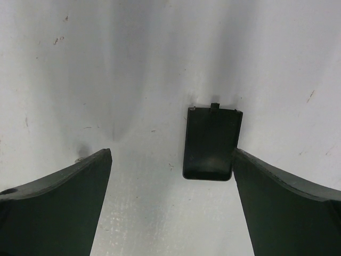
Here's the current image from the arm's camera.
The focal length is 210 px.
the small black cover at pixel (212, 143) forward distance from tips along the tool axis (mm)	10
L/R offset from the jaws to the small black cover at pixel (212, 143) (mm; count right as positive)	31
